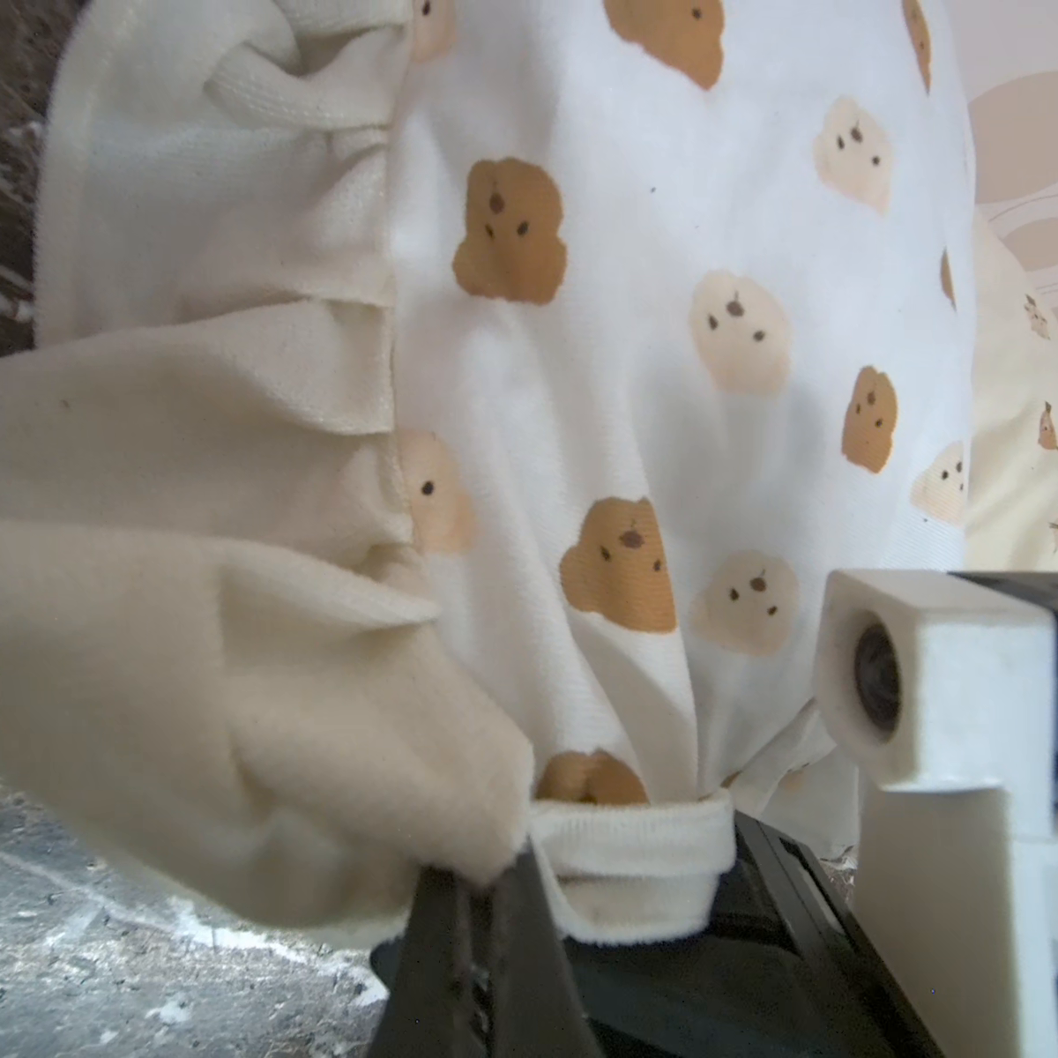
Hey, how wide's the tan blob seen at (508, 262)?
Roughly 2.2 cm.
